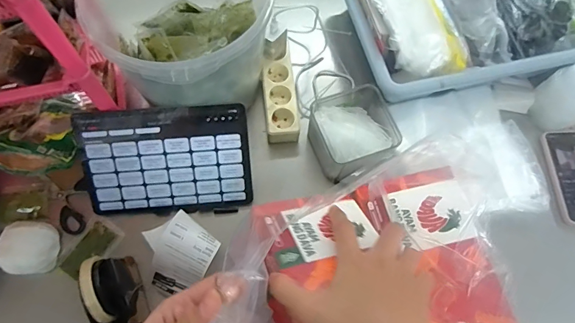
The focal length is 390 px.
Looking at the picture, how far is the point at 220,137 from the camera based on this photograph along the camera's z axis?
1.877 feet

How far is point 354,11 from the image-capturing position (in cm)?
68.4

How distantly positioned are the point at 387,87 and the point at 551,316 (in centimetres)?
121.2

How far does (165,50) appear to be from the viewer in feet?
1.848

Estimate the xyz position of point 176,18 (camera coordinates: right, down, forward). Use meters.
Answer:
(-0.181, -0.231, 0.624)

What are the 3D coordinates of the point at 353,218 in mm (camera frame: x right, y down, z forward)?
(66, 57, 389)

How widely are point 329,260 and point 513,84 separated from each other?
0.586 meters

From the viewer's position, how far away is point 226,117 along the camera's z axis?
562mm

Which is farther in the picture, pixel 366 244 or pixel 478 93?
pixel 478 93

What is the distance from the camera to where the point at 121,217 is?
23.75 inches

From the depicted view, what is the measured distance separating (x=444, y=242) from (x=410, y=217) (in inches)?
1.60

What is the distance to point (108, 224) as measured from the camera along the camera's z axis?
0.591m

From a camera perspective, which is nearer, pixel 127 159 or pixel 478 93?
pixel 127 159

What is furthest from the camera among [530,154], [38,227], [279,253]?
[530,154]

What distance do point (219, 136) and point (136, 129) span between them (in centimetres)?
11.9

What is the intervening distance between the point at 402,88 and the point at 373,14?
128mm

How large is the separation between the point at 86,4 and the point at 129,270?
38.6 cm

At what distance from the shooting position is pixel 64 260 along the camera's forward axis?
0.574 meters

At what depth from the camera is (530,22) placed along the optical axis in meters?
0.720

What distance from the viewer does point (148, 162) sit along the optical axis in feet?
1.877

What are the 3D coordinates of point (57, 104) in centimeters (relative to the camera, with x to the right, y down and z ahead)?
(-39.8, -9.9, 65.4)

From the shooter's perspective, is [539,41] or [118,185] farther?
[539,41]

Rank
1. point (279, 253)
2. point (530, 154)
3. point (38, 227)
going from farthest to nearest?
point (530, 154)
point (38, 227)
point (279, 253)
